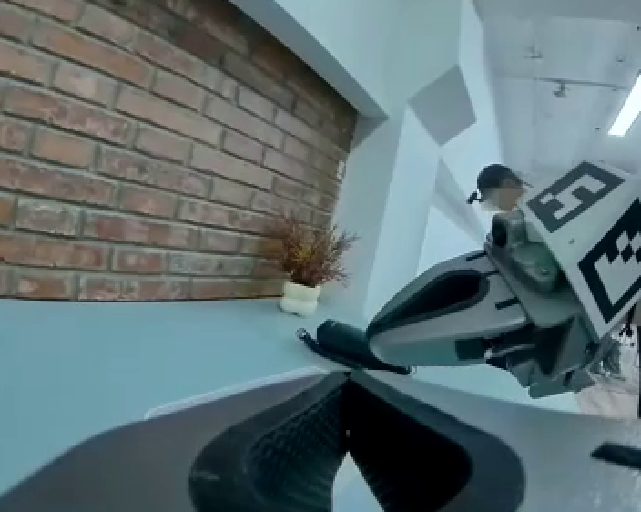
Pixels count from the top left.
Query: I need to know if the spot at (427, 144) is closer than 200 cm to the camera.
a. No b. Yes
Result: b
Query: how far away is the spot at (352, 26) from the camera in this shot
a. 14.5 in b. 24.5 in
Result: b
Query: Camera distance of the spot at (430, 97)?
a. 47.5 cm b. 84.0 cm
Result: b
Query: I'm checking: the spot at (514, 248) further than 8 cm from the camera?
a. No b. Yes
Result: b
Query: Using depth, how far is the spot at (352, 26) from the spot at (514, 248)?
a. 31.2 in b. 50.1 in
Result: a
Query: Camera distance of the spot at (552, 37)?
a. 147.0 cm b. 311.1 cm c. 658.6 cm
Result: a
